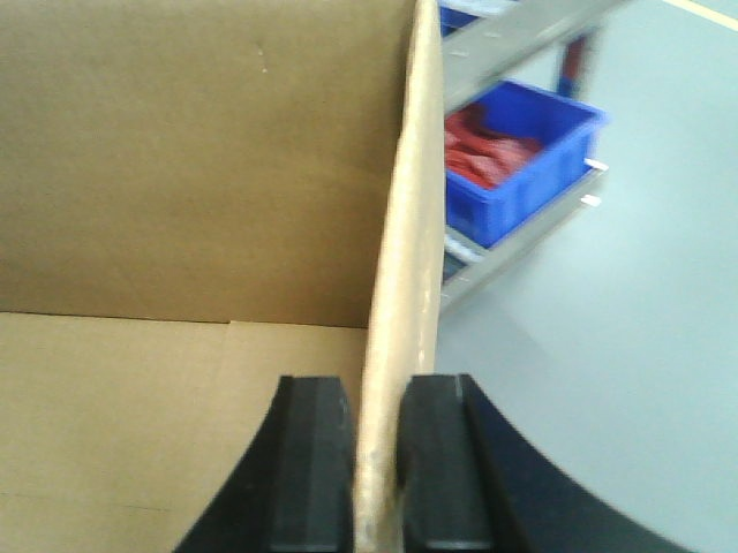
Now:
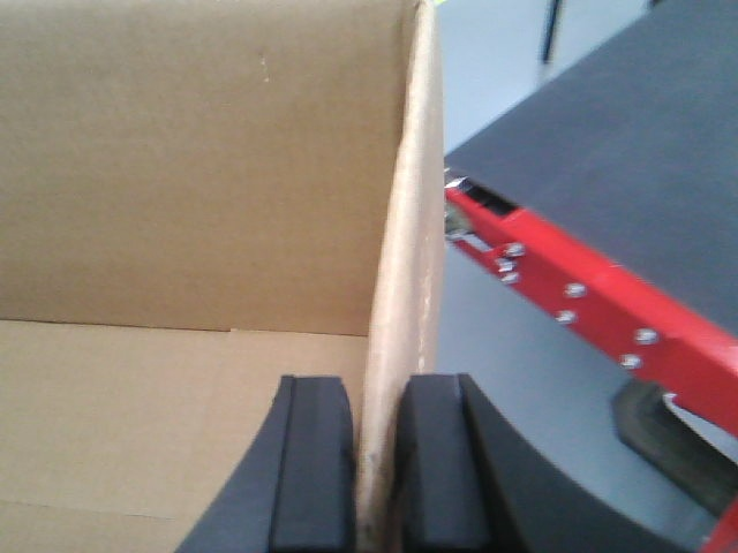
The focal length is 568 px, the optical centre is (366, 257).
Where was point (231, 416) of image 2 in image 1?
[229, 410]
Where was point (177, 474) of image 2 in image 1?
[174, 468]
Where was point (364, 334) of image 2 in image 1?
[364, 327]
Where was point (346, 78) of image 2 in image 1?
[347, 65]
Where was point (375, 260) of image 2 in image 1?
[375, 253]
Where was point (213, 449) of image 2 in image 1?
[211, 444]
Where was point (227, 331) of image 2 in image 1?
[227, 323]
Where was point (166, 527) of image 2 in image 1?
[163, 521]
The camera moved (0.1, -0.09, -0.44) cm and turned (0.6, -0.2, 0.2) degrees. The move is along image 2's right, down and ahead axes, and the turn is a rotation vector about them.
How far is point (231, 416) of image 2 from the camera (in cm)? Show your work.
Same point in image 1: (229, 410)
Lens distortion: small
Without the rotation = (229, 410) rotated by (-0.6, 0.2, -0.2) degrees = (231, 417)
Shift in y = 417 − 416 = 1 px, too small to triangulate
Estimated depth ≈ 32.8 cm
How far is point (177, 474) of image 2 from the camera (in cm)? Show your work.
Same point in image 1: (174, 468)
Lens distortion: small
Without the rotation = (174, 468) rotated by (-0.6, 0.2, -0.2) degrees = (176, 475)
Shift in x = 176 − 177 = -1 px, too small to triangulate
Estimated depth ≈ 31.0 cm
